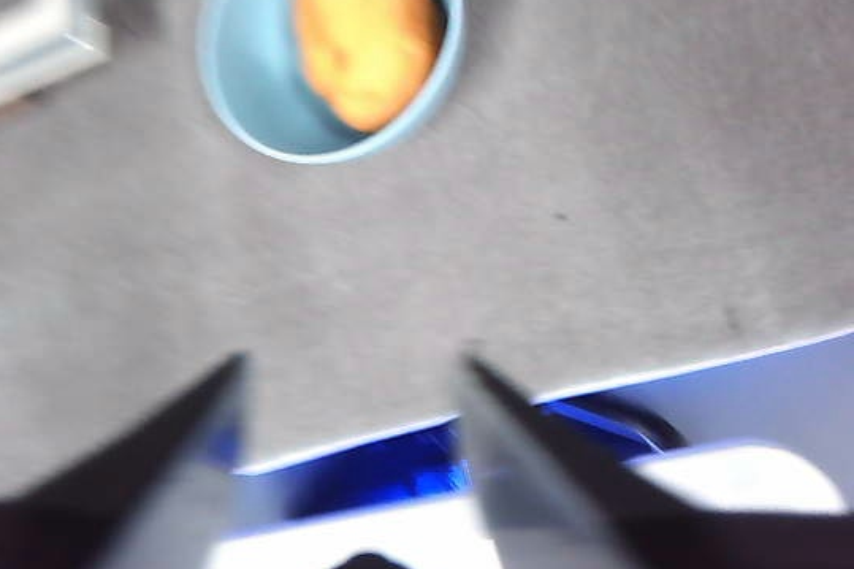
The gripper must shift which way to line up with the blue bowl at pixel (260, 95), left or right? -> Left!
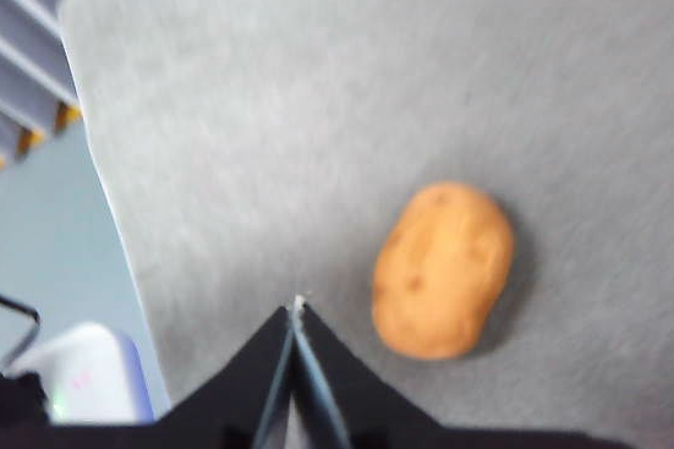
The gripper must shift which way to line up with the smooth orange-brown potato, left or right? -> Right!
